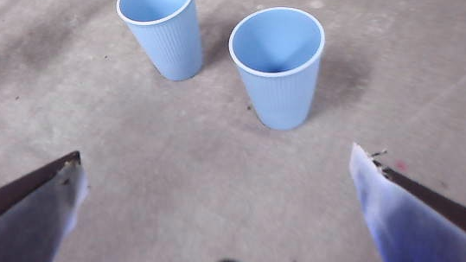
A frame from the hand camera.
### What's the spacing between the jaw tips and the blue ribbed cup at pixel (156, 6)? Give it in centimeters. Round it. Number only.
34

